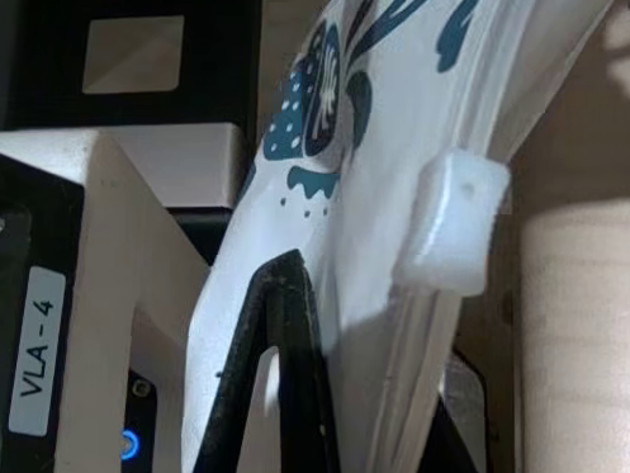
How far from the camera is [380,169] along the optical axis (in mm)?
91

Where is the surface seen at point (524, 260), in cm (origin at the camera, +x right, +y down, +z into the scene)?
(8.5, 1.1, 34.5)

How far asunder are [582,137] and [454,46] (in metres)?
0.279

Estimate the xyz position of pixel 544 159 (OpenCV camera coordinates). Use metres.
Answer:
(0.093, -0.031, 0.346)

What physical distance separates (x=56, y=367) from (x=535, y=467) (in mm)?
200

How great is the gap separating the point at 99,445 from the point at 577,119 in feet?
0.772

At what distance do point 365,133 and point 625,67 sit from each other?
0.942 feet

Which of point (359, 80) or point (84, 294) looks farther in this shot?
point (84, 294)

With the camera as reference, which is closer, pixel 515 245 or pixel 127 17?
pixel 515 245

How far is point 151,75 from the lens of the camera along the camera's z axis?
19.82 inches

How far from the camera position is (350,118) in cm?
10.5

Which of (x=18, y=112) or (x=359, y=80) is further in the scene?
(x=18, y=112)

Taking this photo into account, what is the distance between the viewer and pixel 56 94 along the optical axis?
0.508 metres

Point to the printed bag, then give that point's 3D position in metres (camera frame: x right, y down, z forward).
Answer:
(431, 39), at (0.012, -0.020, 0.089)

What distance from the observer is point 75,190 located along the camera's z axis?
21.0 cm

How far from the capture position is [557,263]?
1.095ft

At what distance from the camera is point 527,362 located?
333 mm

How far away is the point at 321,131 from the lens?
121mm
